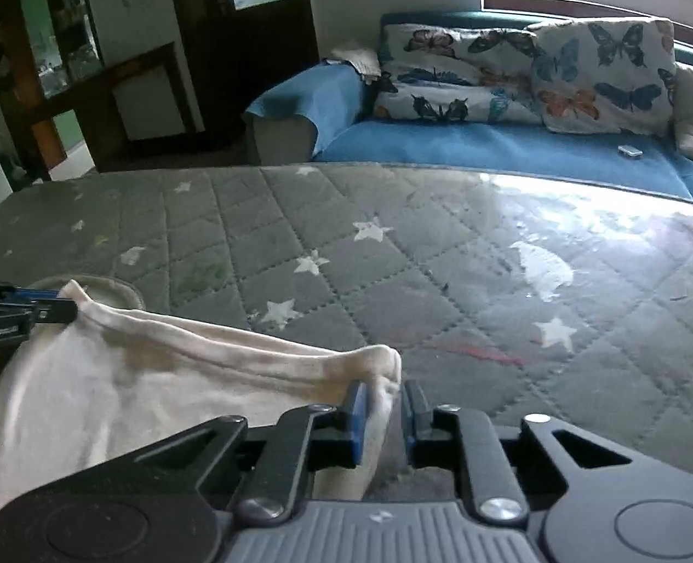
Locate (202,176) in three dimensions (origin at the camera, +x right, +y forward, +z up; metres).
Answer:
(-0.166, 0.438, 0.121)

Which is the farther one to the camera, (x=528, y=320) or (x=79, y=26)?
(x=79, y=26)

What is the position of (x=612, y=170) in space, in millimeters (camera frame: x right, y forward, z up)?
(756, 956, 329)

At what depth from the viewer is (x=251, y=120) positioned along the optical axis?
1154 millimetres

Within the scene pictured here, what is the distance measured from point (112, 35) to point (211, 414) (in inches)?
117.46

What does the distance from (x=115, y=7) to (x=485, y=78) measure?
238.7 cm

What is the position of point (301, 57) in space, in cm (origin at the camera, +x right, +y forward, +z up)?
(-26.6, 195.1, 120.3)

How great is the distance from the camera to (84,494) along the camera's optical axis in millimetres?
54

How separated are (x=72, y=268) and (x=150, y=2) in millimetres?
2430

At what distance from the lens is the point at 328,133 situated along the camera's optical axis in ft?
4.002

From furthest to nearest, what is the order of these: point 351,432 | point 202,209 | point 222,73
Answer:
point 222,73 → point 202,209 → point 351,432

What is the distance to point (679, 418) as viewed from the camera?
0.143 meters

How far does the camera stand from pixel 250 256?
0.980 feet

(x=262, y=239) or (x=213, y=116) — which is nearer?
(x=262, y=239)

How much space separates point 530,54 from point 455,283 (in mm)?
1413

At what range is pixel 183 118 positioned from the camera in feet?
7.548

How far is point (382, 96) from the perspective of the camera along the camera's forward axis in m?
1.374

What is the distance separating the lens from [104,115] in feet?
7.992

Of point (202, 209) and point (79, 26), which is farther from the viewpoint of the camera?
point (79, 26)

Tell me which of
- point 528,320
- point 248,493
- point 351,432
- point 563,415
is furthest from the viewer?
point 528,320

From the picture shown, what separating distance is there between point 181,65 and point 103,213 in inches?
85.34

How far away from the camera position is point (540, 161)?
3.377 ft

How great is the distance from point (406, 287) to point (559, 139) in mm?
1193
